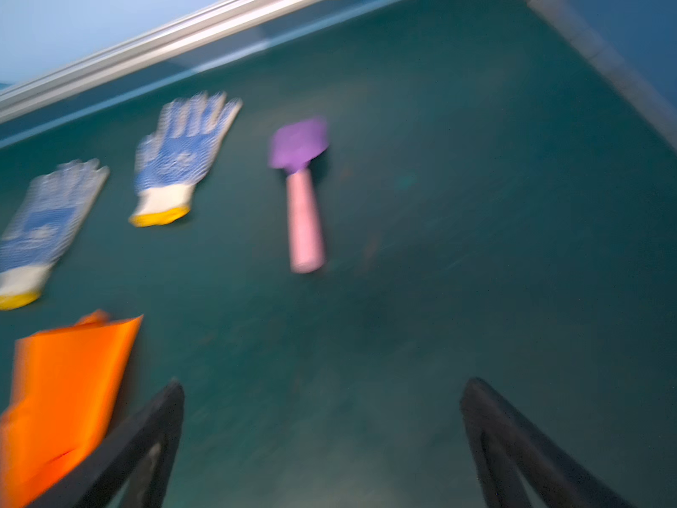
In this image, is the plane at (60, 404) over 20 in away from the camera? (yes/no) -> no
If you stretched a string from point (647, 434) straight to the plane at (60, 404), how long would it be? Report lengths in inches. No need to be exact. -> 18 in or so.
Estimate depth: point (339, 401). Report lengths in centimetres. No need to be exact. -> Somewhere near 24 cm.
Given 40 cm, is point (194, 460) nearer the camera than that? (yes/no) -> yes
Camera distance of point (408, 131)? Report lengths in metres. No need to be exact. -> Roughly 0.34 m.
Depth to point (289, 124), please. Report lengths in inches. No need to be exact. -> The depth is 15 in.
